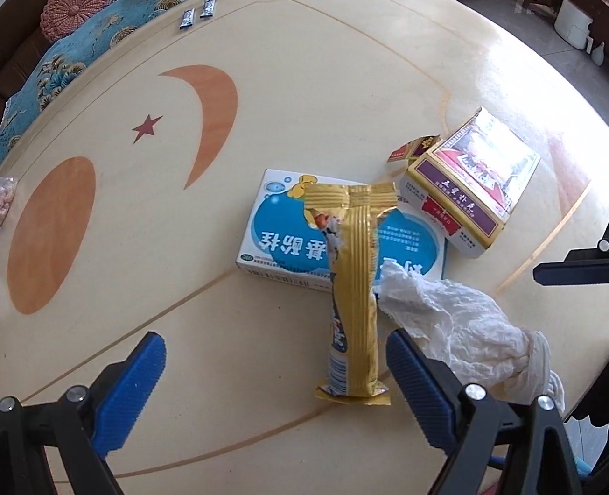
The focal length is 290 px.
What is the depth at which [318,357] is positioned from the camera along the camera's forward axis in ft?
0.50

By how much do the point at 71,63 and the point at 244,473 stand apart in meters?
1.12

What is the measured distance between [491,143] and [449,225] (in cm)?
7.4

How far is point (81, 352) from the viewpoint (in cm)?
17.5

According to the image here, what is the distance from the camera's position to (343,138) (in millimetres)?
197

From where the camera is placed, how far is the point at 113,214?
0.695ft

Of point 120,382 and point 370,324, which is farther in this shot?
point 370,324

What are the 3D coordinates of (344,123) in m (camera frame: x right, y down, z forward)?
(0.031, -0.093, 0.201)

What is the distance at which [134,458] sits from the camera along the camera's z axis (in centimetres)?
14.1

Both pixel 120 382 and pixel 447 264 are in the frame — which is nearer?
pixel 120 382

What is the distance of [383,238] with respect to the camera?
0.478 ft

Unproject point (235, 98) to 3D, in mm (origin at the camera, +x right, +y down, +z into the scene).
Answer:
(-60, -136, 230)

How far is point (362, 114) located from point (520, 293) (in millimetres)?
170

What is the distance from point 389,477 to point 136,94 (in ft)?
1.44

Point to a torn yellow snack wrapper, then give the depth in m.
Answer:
(355, 292), 0.112 m

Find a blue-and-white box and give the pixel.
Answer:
[297,231]

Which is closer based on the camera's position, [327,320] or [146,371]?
[146,371]

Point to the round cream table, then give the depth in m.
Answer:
(232, 423), 0.146 m

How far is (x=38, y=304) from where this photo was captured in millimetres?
200

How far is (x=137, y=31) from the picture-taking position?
1.196 feet
